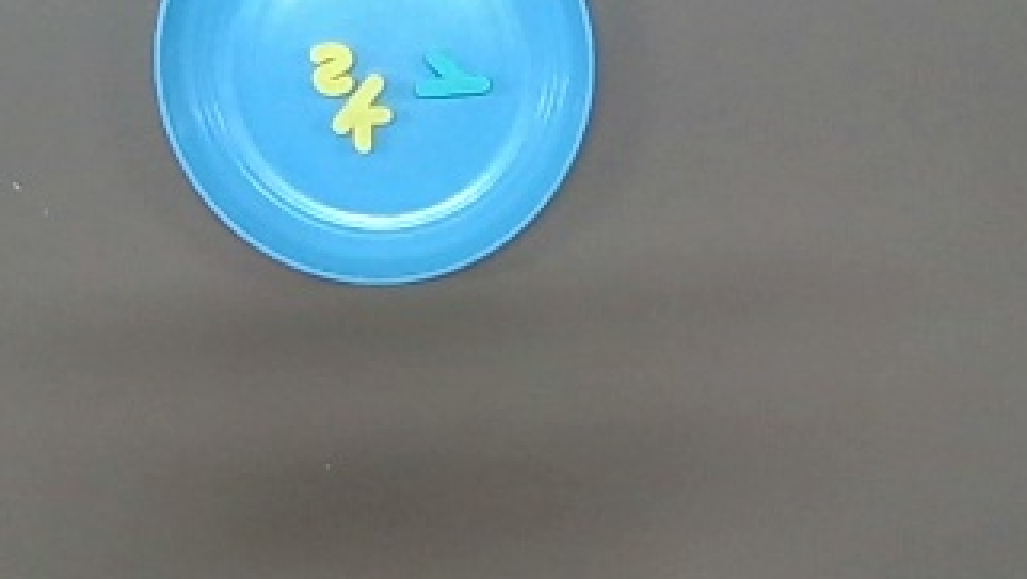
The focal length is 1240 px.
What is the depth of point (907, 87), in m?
0.60
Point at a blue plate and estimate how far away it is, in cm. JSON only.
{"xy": [372, 23], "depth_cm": 57.4}
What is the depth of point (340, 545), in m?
0.64
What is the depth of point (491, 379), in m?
0.62
